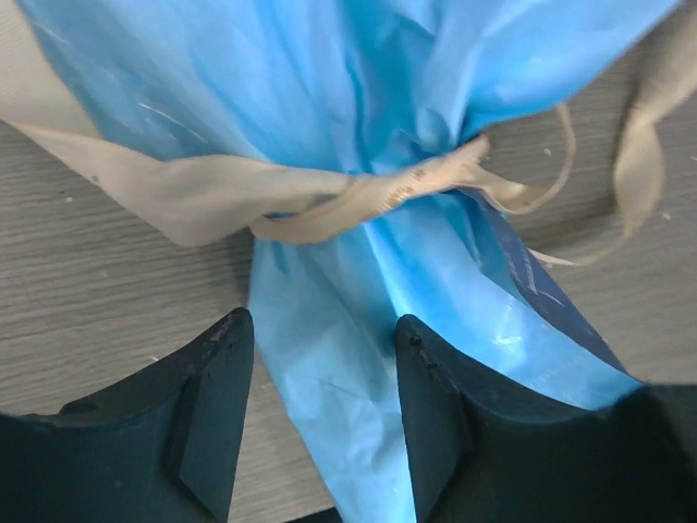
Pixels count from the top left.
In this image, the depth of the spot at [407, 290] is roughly 14.5cm.
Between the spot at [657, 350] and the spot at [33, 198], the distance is 34.4cm.
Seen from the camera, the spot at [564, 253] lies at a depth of 25.2cm.
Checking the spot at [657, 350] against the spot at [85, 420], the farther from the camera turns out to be the spot at [657, 350].
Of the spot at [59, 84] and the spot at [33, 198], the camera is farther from the spot at [33, 198].
